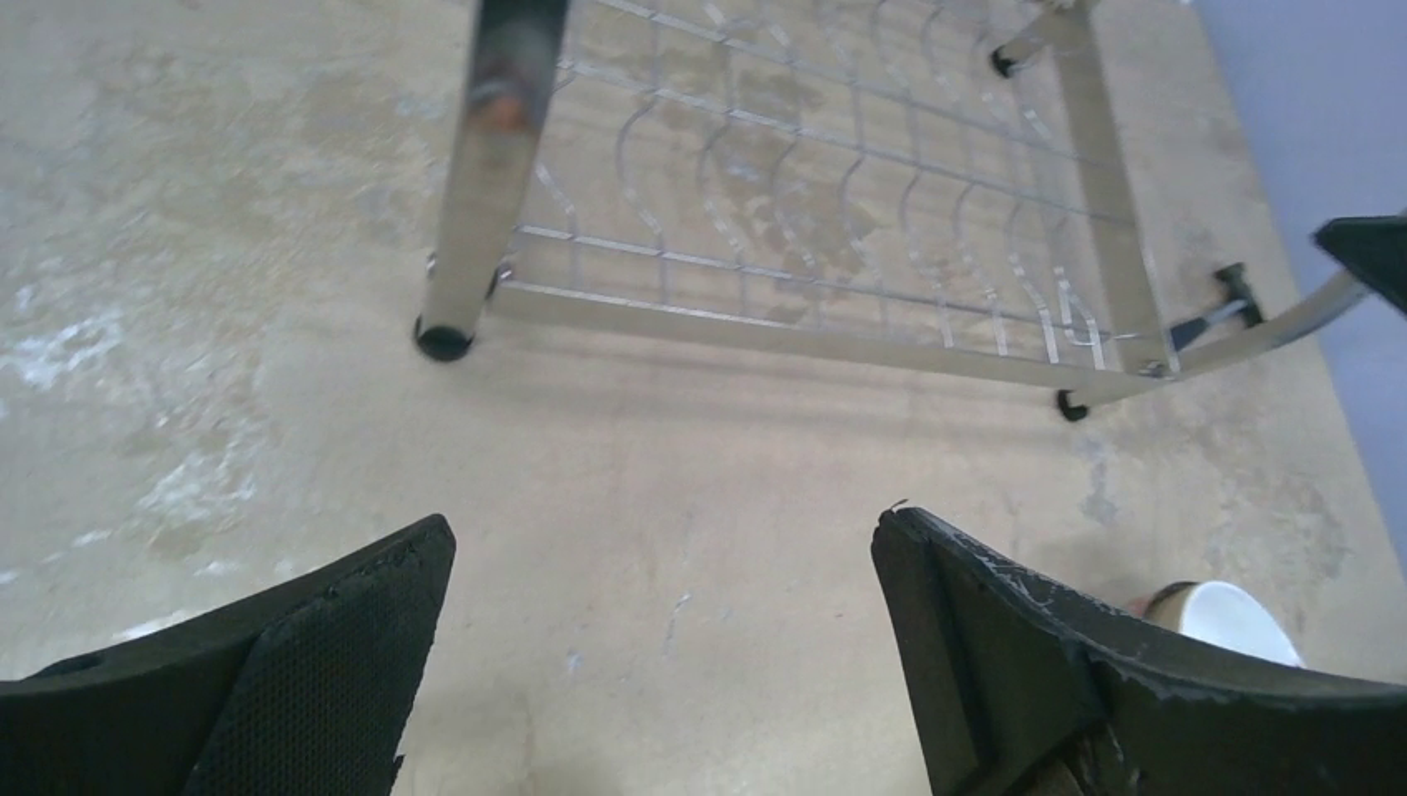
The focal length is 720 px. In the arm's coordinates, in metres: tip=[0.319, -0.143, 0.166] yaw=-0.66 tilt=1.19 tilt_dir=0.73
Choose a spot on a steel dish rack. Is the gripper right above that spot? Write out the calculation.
Steel dish rack: at (823, 181)
Where the gripper would land: (526, 581)
Gap right in the picture ≈ 0.150 m
Gap up in the picture ≈ 0.232 m
Picture right, in the arm's axes = (cos(yaw), sin(yaw)) = (cos(-0.66), sin(-0.66)) = (0.790, -0.613)
Picture up, in the arm's axes = (-sin(yaw), cos(yaw)) = (0.613, 0.790)
Move = gap right × picture right + gap up × picture up = 0.150 × (0.790, -0.613) + 0.232 × (0.613, 0.790) = (0.261, 0.091) m
Target = tip + move = (0.319, -0.143) + (0.261, 0.091) = (0.580, -0.052) m
Distance to move = √(0.261² + 0.091²) = 0.276 m
Lined up (within 0.02 m)? 0.276 ≥ 0.02, so no
